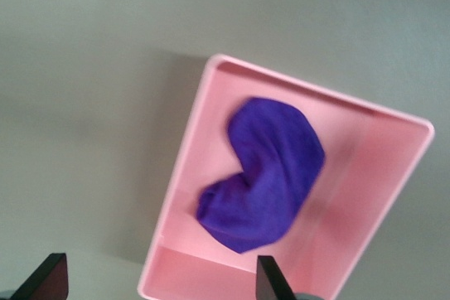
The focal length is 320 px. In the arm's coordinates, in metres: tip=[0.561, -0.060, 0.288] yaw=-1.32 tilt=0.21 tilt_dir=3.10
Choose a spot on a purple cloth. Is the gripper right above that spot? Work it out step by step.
Purple cloth: at (248, 210)
Going straight down, the gripper lands at: (186, 143)
Offset right in the image ~ 0.081 m
Offset up in the image ~ -0.111 m
Image right, in the arm's axes = (cos(yaw), sin(yaw)) = (cos(-1.32), sin(-1.32)) = (0.248, -0.969)
Image up, in the arm's axes = (-sin(yaw), cos(yaw)) = (0.969, 0.248)
Move = offset right * image right + offset up * image up = 0.081 * (0.248, -0.969) + (-0.111) * (0.969, 0.248) = (-0.087, -0.106) m
New position = tip + move = (0.561, -0.060) + (-0.087, -0.106) = (0.474, -0.166) m
Length of the move = sqrt((-0.087)**2 + (-0.106)**2) = 0.137 m
Lined up (within 0.02 m)? 0.137 >= 0.02, so no
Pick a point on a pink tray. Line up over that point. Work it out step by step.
Pink tray: at (375, 144)
Going straight down, the gripper lands at: (186, 143)
Offset right in the image ~ 0.239 m
Offset up in the image ~ -0.018 m
Image right, in the arm's axes = (cos(yaw), sin(yaw)) = (cos(-1.32), sin(-1.32)) = (0.248, -0.969)
Image up, in the arm's axes = (-sin(yaw), cos(yaw)) = (0.969, 0.248)
Move = offset right * image right + offset up * image up = 0.239 * (0.248, -0.969) + (-0.018) * (0.969, 0.248) = (0.042, -0.236) m
New position = tip + move = (0.561, -0.060) + (0.042, -0.236) = (0.603, -0.296) m
Length of the move = sqrt(0.042**2 + (-0.236)**2) = 0.240 m
Lined up to begin with (within 0.02 m)? 0.240 >= 0.02, so no
